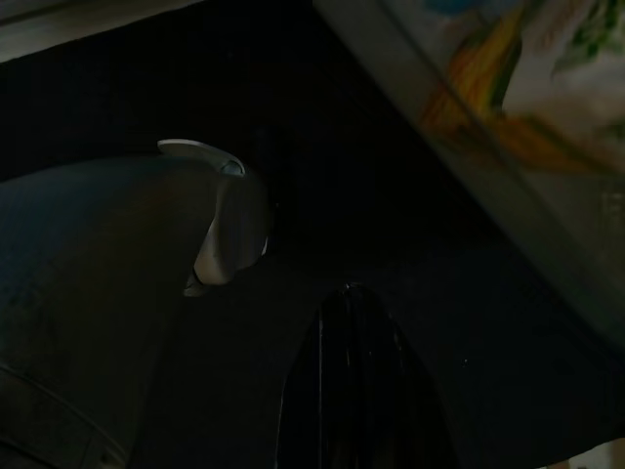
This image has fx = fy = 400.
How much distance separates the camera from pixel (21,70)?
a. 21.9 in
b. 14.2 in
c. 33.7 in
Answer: a.
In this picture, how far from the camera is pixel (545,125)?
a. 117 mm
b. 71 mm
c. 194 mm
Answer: c.
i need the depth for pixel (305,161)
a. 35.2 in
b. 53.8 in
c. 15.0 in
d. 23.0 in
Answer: d.
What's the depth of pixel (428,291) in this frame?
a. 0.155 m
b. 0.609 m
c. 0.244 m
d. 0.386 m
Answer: b.
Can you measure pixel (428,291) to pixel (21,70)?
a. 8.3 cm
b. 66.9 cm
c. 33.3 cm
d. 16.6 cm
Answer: b.
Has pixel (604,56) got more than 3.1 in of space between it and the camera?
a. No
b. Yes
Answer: b.
